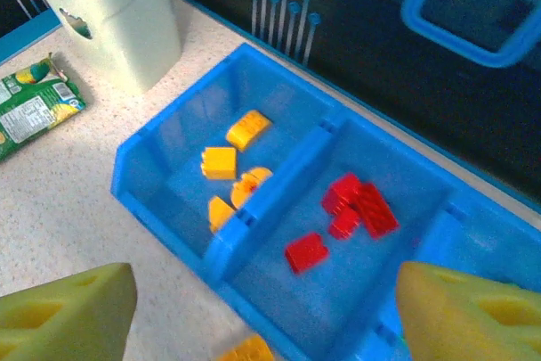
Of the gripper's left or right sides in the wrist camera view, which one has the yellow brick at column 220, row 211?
Left.

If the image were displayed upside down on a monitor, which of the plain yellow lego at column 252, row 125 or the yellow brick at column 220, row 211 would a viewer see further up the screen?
The yellow brick.

